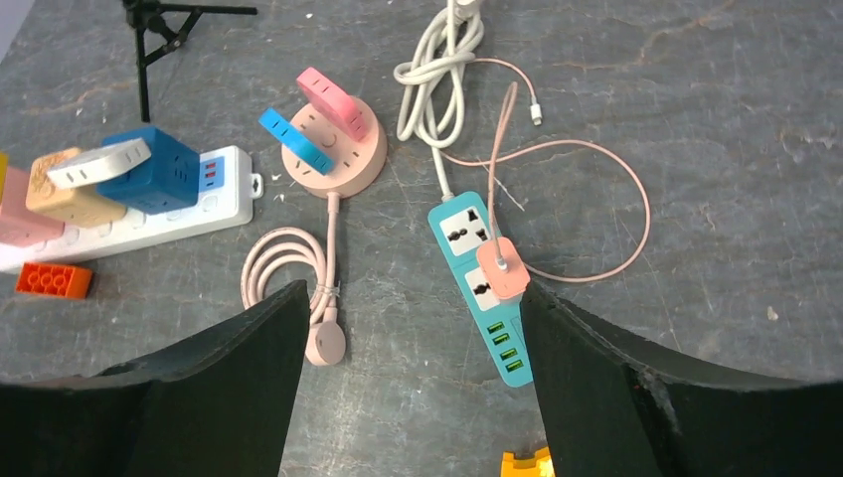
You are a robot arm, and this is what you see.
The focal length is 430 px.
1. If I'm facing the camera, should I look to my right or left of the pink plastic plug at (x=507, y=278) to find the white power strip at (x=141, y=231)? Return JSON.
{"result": "right"}
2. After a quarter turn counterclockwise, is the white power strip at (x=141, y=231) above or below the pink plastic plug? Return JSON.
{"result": "below"}
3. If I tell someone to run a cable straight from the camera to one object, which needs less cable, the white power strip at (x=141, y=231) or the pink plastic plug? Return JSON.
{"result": "the pink plastic plug"}
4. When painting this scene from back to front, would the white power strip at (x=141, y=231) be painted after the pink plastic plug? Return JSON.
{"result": "no"}
